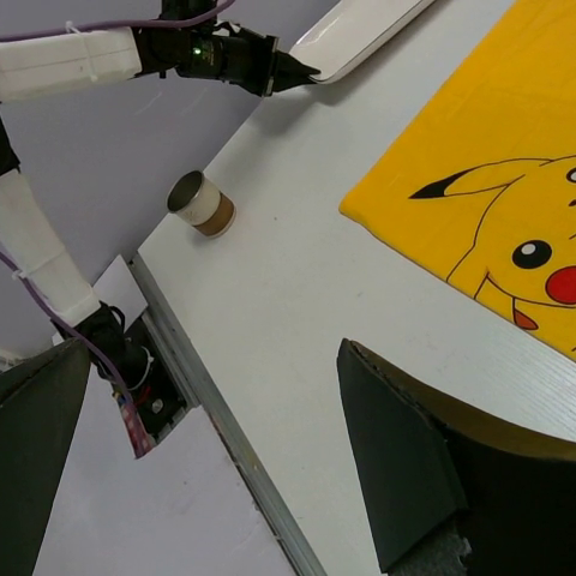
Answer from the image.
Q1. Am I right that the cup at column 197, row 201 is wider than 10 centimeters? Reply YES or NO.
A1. NO

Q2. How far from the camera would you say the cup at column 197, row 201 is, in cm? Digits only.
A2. 68.1

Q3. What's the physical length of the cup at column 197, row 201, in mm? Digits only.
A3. 106

